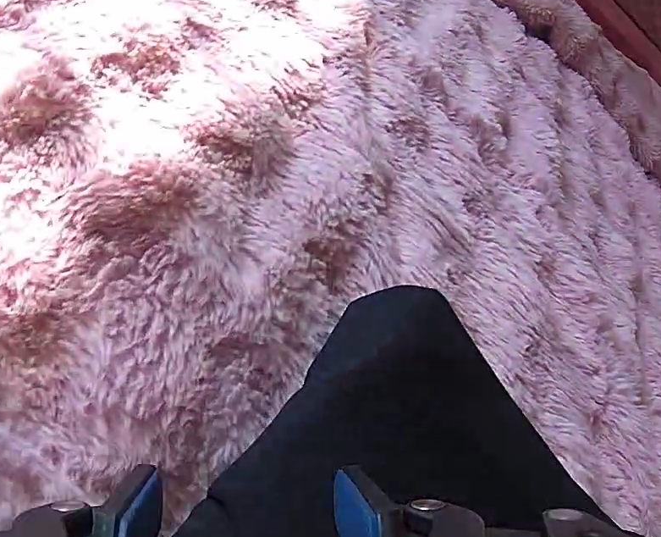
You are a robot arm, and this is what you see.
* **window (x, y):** window not visible
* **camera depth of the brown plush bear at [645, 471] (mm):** not in frame
